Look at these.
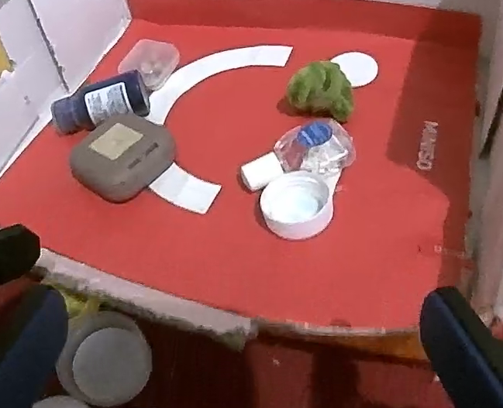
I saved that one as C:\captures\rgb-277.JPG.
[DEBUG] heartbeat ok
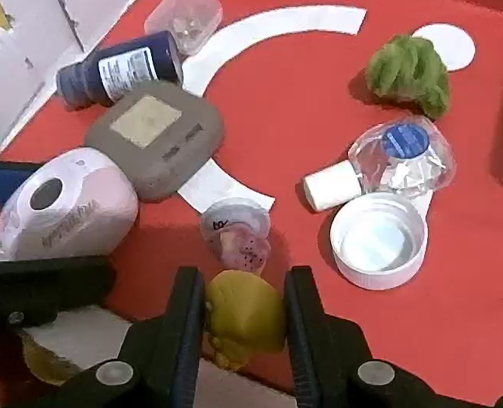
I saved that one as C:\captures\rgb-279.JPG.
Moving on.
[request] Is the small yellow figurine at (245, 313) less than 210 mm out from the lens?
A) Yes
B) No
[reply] A)
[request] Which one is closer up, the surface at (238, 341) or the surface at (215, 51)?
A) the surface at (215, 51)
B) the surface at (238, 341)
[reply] B)
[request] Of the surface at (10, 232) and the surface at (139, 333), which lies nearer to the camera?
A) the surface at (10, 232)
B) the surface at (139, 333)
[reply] B)
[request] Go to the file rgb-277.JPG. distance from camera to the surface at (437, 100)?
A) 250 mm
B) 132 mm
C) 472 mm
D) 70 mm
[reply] A)
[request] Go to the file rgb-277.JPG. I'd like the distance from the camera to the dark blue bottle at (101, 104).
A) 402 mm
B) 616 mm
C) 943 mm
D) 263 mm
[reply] D)
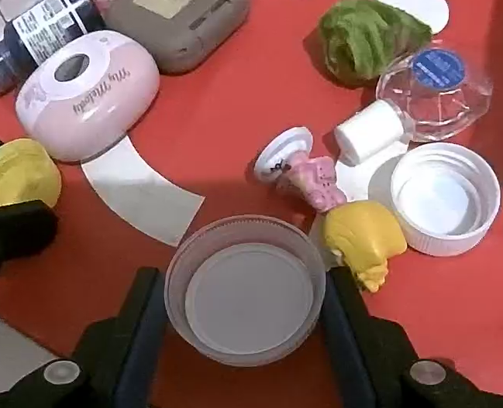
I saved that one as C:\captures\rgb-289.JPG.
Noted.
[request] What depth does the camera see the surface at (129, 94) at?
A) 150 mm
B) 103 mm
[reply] A)
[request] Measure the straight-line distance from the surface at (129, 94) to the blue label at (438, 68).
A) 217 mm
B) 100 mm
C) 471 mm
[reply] B)
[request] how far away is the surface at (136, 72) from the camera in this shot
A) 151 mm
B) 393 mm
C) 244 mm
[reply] A)
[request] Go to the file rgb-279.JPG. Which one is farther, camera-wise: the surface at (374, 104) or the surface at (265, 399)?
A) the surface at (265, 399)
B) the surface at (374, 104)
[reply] B)
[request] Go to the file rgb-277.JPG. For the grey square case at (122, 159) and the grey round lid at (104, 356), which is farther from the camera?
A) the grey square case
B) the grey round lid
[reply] A)
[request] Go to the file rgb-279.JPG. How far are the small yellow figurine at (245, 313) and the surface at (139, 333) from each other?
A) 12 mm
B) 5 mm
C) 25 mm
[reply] C)
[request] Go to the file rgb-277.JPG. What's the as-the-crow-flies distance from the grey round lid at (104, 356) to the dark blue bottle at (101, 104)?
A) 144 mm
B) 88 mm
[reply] A)
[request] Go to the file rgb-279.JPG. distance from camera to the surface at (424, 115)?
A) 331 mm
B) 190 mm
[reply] B)
